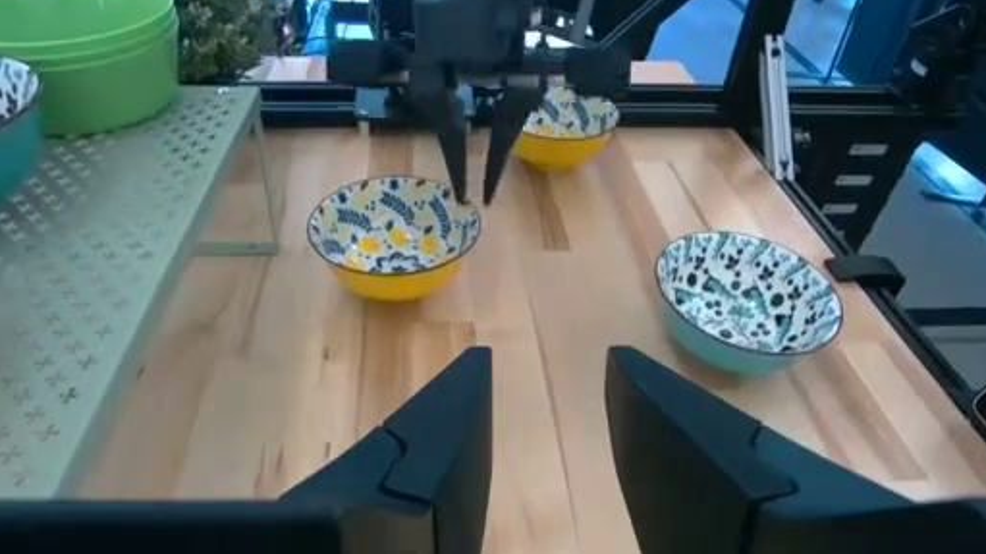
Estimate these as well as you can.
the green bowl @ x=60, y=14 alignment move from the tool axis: left 0.284 meters / up 0.074 meters
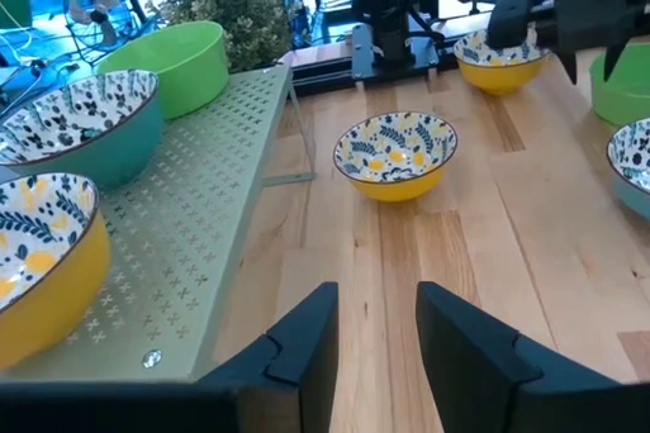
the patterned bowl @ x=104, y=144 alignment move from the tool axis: left 0.160 meters / up 0.020 meters
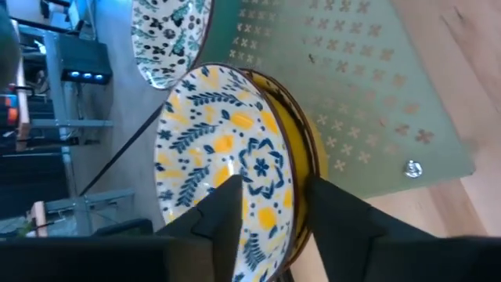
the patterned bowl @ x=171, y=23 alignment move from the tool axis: left 0.087 meters / up 0.081 meters
